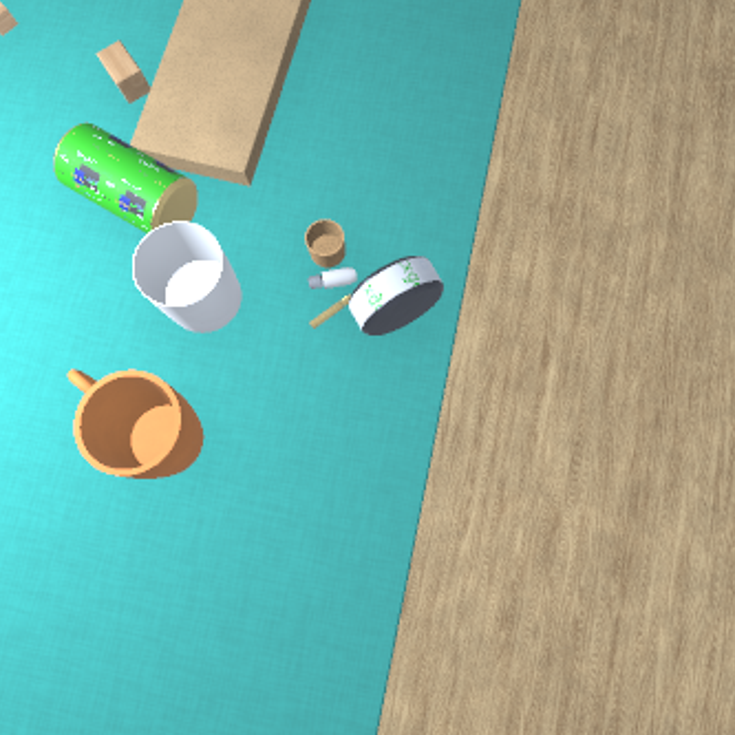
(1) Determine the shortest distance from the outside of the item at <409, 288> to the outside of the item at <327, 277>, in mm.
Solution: 28
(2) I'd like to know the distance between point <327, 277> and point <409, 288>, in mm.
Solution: 110
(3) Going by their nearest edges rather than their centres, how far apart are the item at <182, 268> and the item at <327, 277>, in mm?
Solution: 67
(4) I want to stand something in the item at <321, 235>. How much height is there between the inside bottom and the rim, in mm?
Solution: 27
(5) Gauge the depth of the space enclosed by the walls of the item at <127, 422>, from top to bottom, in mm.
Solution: 88
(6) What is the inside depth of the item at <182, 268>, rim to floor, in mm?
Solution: 76
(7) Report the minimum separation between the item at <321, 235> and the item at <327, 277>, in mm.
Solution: 7
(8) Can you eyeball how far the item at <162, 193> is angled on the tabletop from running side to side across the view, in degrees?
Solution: 32
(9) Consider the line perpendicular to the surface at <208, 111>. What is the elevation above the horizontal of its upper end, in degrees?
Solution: 90
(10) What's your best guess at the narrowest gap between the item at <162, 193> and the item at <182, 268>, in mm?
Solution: 22
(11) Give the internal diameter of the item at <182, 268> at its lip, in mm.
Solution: 76
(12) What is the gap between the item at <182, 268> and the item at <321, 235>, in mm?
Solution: 73
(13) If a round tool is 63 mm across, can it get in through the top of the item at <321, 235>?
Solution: No.
